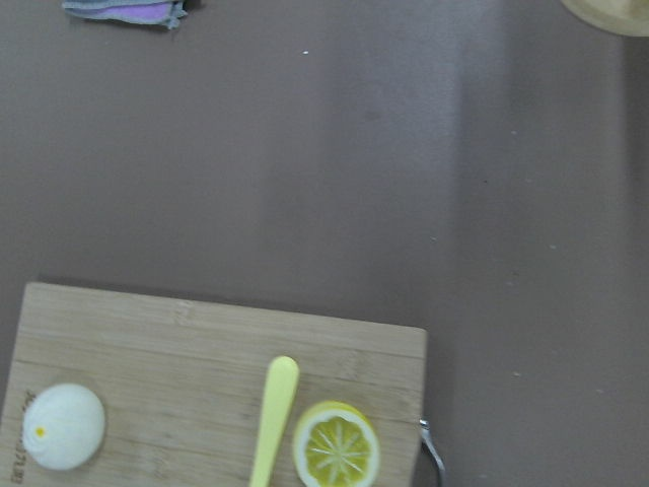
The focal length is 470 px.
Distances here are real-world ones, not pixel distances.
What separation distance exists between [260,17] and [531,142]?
25.4cm

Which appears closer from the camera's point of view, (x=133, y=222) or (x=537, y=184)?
(x=537, y=184)

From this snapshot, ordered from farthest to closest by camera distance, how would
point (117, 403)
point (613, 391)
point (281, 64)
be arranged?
point (281, 64)
point (117, 403)
point (613, 391)

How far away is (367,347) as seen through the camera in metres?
0.34

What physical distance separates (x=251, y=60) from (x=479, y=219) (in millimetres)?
236

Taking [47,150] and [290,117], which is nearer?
[290,117]

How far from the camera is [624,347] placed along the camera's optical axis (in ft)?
1.08

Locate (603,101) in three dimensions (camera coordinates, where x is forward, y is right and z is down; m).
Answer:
(0.356, 0.212, -0.107)

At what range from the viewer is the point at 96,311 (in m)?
0.38

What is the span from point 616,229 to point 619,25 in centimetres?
15.7

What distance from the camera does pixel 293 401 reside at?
0.34 m

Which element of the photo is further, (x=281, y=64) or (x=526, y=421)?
(x=281, y=64)

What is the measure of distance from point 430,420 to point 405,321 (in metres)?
0.07

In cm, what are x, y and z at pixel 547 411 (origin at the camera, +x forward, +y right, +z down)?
(33.2, 15.7, 12.0)

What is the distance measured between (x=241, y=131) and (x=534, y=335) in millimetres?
283

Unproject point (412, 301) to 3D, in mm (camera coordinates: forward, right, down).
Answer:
(357, 66, 46)

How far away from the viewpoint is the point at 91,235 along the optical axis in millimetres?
410

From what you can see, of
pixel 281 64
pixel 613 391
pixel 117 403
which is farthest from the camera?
pixel 281 64

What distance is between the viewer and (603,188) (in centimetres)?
34.7

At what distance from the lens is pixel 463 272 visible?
1.163 feet

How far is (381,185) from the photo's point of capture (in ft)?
1.23

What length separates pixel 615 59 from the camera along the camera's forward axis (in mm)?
360

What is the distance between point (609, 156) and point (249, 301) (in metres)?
0.30
